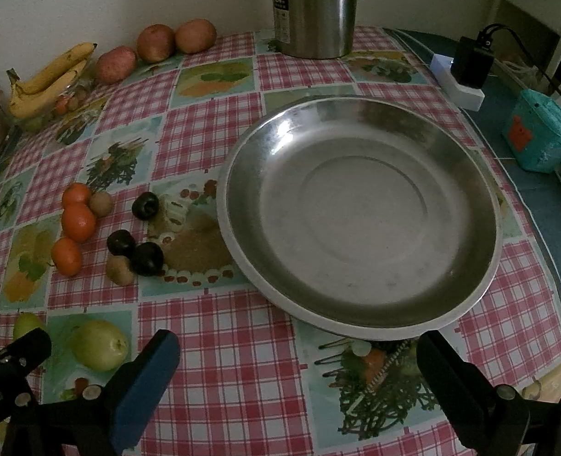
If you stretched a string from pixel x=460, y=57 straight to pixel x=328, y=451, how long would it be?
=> 456 millimetres.
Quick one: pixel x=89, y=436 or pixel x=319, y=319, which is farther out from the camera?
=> Pixel x=319, y=319.
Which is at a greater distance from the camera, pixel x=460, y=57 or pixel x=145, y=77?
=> Pixel x=145, y=77.
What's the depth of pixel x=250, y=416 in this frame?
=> 154 millimetres.
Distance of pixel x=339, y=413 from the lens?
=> 150 millimetres.
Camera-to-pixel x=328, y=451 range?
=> 136 millimetres.
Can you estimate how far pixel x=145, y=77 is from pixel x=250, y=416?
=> 511 millimetres.
